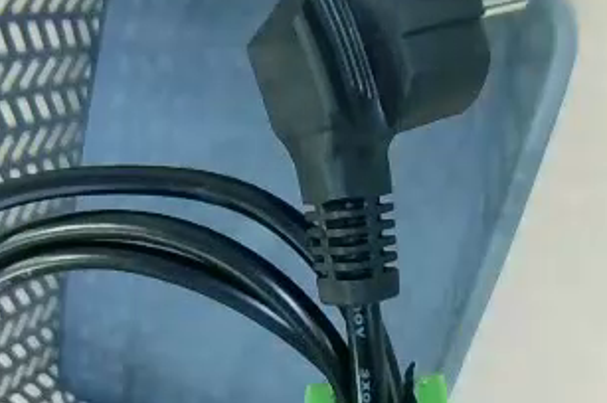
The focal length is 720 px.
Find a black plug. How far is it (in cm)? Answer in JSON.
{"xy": [372, 50], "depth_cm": 11.4}
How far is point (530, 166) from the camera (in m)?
0.185
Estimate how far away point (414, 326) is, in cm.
34.1
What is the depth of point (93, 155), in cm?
37.0
